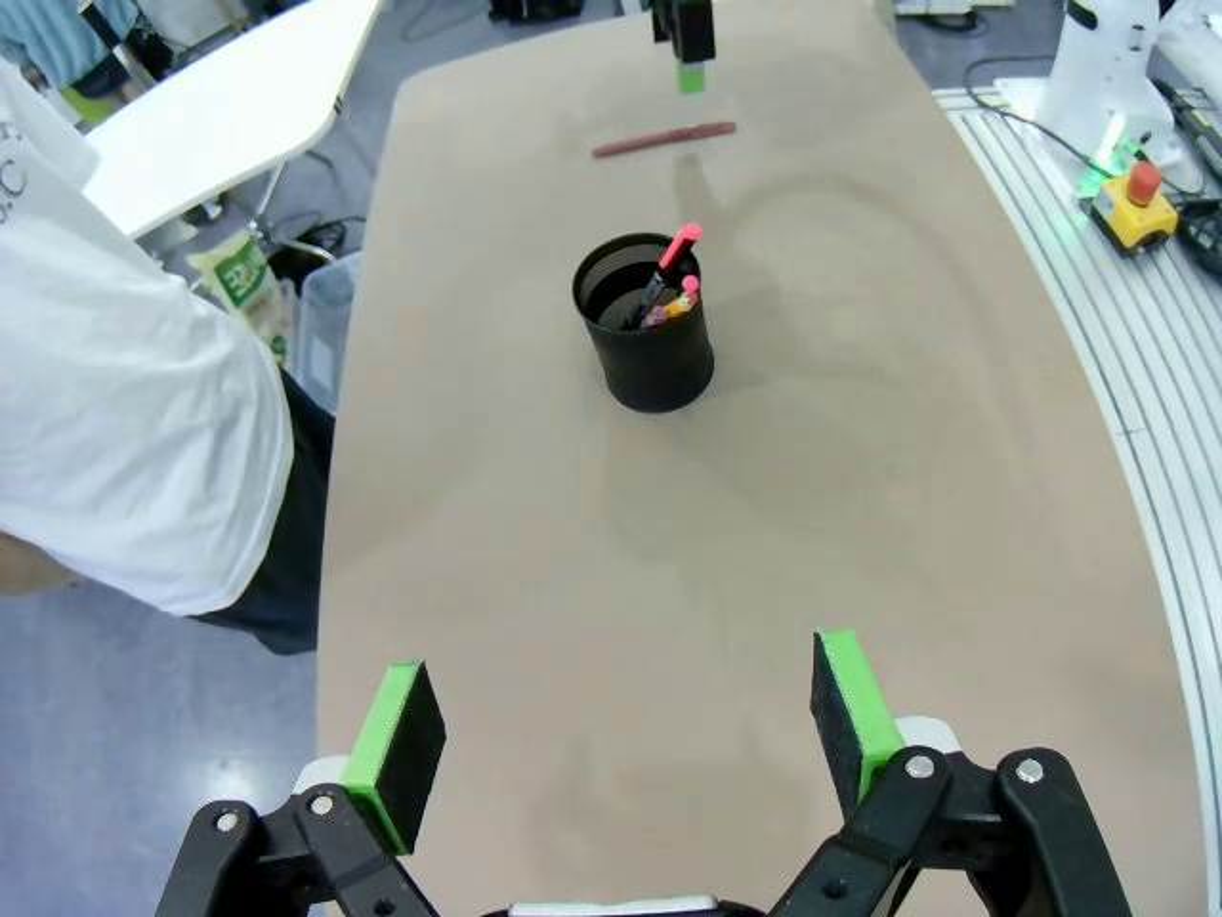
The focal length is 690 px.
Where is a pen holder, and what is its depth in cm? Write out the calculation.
Pixel: (655, 367)
Opposite edges: (616, 238), (682, 405)
Apparent size = sqrt((682 - 616)^2 + (405 - 238)^2) = 180 px
Actual size: about 12.5 cm
Depth = focal length * actual size / apparent size = 690 * 12.5 / 180 = 47.9 cm
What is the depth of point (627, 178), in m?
0.604
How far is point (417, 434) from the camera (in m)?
0.536
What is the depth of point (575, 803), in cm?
39.9
